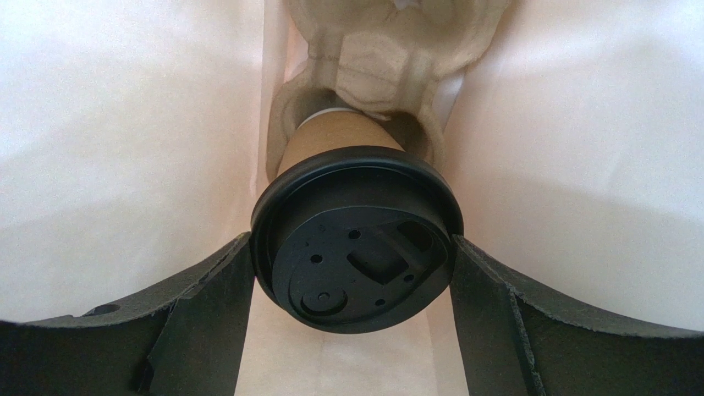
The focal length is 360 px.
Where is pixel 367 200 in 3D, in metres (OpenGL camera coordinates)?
(0.003, 0.000, -0.117)

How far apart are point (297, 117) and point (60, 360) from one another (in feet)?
0.65

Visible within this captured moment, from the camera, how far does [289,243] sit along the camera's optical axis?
12.1 cm

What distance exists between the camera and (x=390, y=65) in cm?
20.6

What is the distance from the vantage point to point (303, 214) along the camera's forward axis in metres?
0.12

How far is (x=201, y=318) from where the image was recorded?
0.304ft

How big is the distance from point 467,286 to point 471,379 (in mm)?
31

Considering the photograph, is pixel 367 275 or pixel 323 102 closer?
pixel 367 275

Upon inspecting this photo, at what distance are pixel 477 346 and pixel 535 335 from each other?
0.04 meters

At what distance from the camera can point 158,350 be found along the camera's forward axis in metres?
0.07

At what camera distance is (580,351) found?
2.46 inches

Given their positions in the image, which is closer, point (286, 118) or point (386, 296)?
point (386, 296)

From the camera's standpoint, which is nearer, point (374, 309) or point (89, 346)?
point (89, 346)

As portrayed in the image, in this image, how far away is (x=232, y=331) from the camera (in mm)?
116

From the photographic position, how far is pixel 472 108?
220 millimetres

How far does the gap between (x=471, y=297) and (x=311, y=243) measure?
0.06m

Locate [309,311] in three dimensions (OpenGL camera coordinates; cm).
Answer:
(-1.9, -4.3, -14.1)

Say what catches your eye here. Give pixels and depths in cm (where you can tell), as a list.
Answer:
- pulp carrier [388,50]: 20.1 cm
- takeout coffee [355,240]: 12.5 cm
- white-lined paper bag [124,165]
